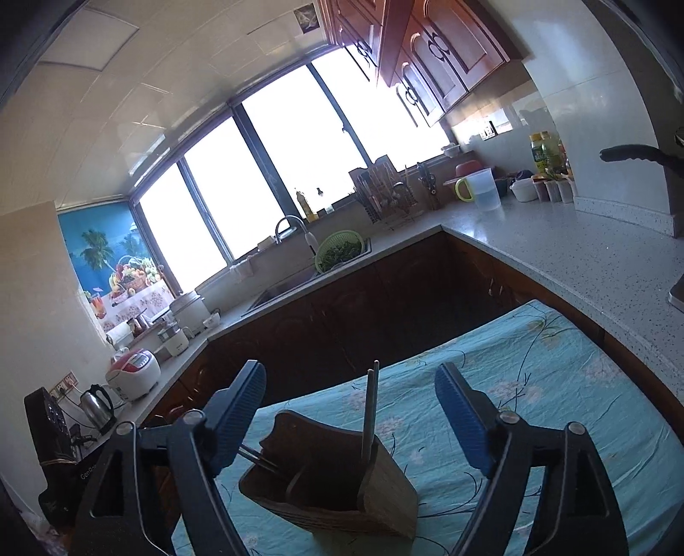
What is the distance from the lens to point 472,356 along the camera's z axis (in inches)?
15.16

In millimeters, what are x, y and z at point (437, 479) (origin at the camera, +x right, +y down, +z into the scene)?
(104, 216, 236)

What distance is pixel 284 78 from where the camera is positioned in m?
1.383

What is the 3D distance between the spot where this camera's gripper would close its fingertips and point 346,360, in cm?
122.5

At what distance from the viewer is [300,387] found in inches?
55.26

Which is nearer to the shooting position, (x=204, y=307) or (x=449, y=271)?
(x=449, y=271)

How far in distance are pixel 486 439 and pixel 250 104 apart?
2.121m

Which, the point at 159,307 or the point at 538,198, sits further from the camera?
the point at 159,307

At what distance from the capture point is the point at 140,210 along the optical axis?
171.6 cm

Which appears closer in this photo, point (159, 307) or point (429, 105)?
point (429, 105)

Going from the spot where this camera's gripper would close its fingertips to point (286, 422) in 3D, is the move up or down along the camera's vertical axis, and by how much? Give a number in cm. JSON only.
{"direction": "down", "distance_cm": 7.8}

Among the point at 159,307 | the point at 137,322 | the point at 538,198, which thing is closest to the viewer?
the point at 538,198

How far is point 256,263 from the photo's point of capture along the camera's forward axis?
1.753 m

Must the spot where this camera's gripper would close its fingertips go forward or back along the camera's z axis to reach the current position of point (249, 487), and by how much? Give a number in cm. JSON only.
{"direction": "forward", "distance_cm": 6.8}

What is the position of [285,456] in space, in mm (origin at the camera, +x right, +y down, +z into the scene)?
(-62, 164, 222)

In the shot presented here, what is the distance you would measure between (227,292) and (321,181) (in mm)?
1054

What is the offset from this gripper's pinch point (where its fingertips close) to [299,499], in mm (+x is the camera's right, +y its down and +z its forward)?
(-42, 141, 43)

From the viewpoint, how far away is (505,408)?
0.272 meters

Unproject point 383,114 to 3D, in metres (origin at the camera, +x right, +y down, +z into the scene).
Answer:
(0.243, -1.207, 1.472)

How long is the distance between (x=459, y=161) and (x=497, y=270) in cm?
112.4

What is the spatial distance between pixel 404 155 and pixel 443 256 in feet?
2.924

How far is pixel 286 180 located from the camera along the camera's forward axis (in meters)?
1.657

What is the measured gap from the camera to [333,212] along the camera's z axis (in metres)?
1.581

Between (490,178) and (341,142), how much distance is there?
3.565 ft

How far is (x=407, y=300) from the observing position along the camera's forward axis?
118.1cm

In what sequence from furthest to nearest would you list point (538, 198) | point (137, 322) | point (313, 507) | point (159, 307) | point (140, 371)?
point (159, 307), point (137, 322), point (140, 371), point (538, 198), point (313, 507)

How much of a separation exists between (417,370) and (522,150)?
1.100m
